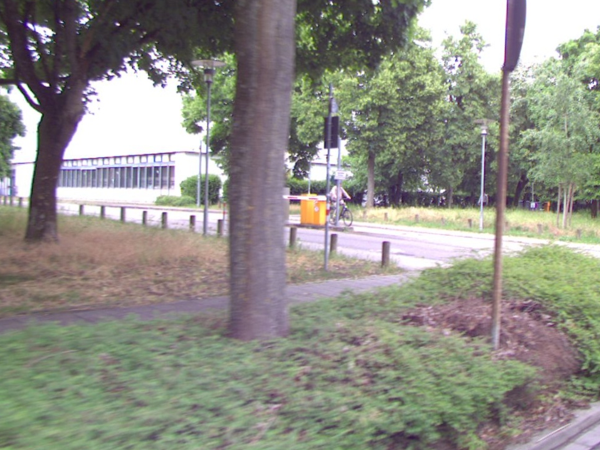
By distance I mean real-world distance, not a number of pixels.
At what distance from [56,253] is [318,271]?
407 centimetres

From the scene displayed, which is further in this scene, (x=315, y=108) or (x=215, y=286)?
(x=315, y=108)

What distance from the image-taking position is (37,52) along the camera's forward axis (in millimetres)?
10301

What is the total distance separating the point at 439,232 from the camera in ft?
74.4

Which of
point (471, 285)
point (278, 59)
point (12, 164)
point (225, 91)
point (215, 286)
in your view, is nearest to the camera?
point (278, 59)

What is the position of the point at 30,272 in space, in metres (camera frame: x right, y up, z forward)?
(-3.59, -0.61, 8.70)

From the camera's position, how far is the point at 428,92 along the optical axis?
30499 millimetres

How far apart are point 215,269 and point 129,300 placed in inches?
99.7

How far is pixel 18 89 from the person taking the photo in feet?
41.7

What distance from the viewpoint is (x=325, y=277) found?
1014 centimetres

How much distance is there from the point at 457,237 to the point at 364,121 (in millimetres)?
11689

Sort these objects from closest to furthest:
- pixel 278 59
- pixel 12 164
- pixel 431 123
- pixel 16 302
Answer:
1. pixel 278 59
2. pixel 16 302
3. pixel 431 123
4. pixel 12 164

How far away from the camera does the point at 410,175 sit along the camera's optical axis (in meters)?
46.2

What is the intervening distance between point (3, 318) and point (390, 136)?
25724 mm

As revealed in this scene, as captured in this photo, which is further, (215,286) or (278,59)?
(215,286)

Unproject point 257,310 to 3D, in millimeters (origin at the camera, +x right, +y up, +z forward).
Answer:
(-487, -973, 7459)

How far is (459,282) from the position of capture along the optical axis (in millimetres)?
6235

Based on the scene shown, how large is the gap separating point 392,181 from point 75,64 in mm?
35397

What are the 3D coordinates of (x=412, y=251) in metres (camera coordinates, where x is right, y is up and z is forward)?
(2.82, -0.62, 15.34)

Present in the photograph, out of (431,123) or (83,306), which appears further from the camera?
(431,123)

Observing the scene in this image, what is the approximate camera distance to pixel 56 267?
9.06 metres

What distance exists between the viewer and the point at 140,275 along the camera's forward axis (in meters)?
9.25

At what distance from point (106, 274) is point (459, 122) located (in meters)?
29.8
